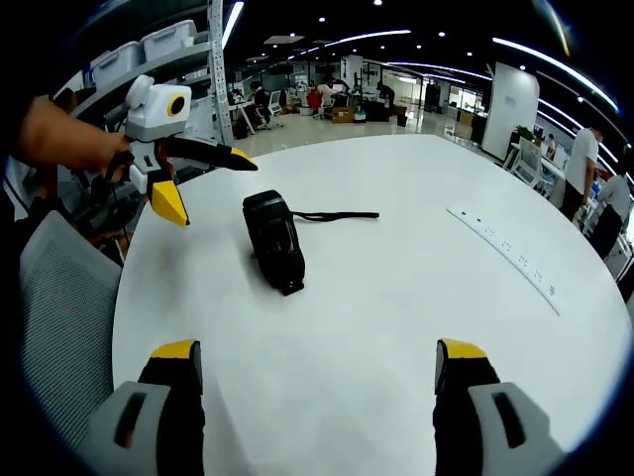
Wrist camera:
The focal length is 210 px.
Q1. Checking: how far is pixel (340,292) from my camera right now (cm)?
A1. 21.8 centimetres

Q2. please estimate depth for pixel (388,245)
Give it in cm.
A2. 26.7 centimetres

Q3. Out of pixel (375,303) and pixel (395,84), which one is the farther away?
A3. pixel (395,84)

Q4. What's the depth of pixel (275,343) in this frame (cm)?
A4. 17.8 centimetres

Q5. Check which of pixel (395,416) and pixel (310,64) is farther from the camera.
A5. pixel (310,64)

